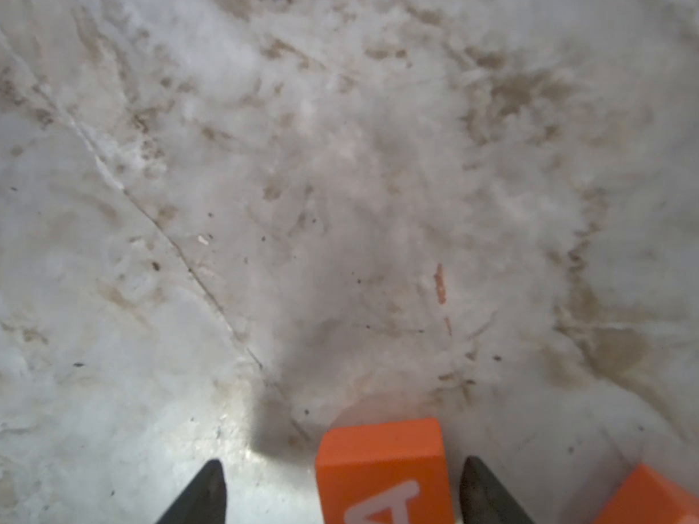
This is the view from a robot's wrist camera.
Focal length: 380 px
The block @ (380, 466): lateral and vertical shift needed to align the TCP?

right 0.8 cm, then up 1.1 cm

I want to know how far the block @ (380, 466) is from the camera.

8.6 cm

